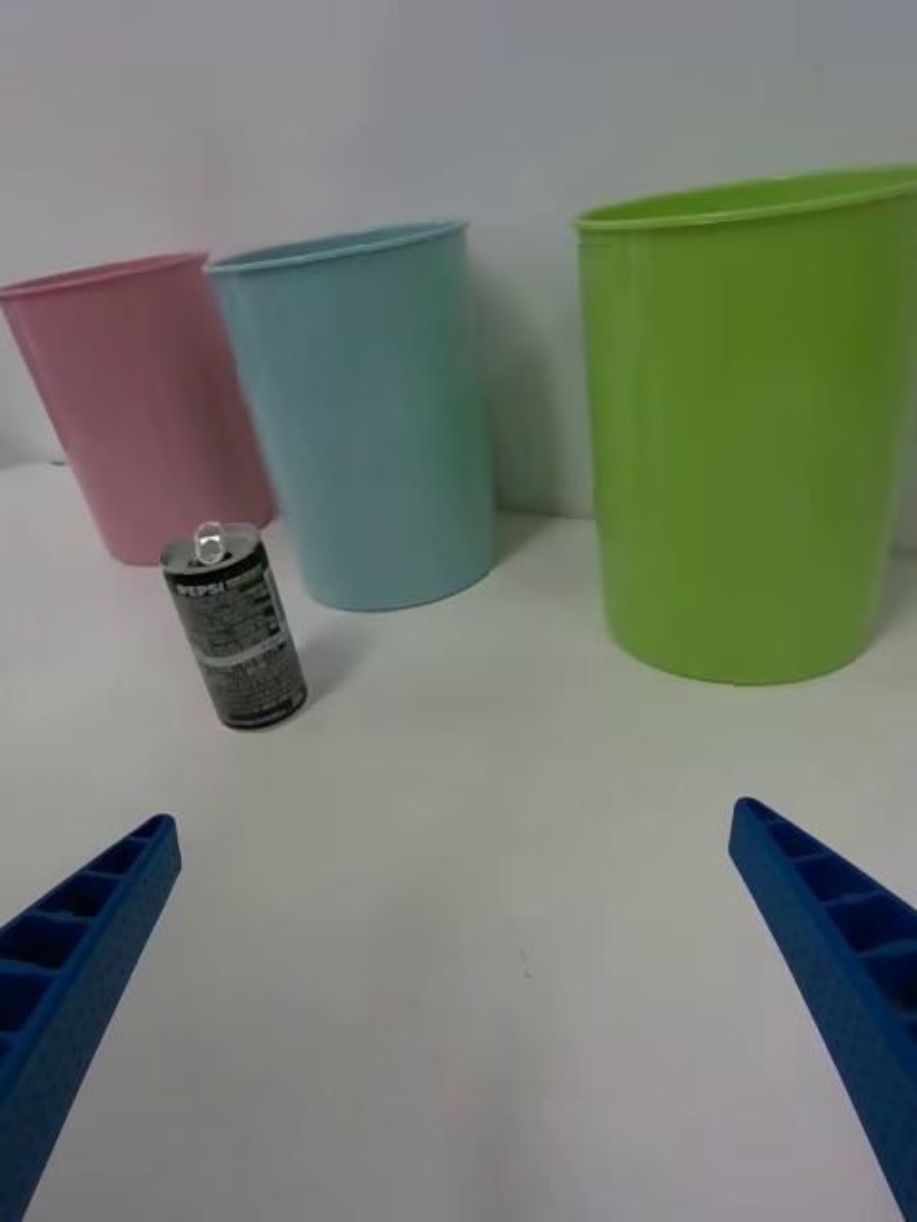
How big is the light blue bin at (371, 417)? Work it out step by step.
Real size ≈ 26.7 cm
Edges: (334, 237), (396, 608)
Size in pixels = √((396 - 334)² + (608 - 237)²) = 376 px
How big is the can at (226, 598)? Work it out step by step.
Real size ≈ 11.3 cm
Edges: (202, 526), (269, 725)
Size in pixels = √((269 - 202)² + (725 - 526)²) = 210 px
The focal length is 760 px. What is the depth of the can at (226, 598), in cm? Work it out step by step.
Distance from the camera = focal length · real size / size in pixels = 760 · 11.3 / 210 = 40.9 cm
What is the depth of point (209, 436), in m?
0.601
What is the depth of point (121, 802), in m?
0.380
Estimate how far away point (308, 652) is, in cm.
48.0
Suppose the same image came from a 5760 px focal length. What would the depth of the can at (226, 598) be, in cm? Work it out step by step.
Distance from the camera = focal length · real size / size in pixels = 5760 · 11.3 / 210 = 309.9 cm
